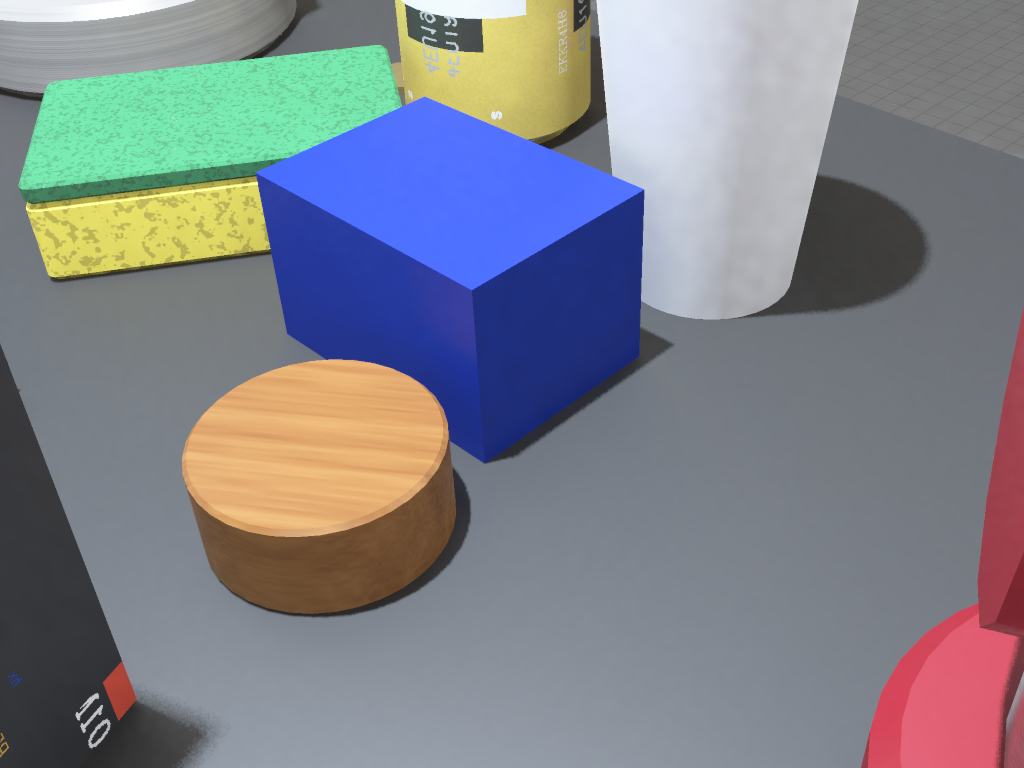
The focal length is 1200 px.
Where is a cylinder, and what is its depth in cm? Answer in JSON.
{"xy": [322, 485], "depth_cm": 23.8}
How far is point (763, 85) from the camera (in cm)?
26.9
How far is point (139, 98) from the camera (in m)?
0.36
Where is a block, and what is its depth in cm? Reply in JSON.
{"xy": [459, 265], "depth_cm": 25.4}
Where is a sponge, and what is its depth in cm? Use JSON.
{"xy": [183, 154], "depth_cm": 33.5}
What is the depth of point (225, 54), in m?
0.45
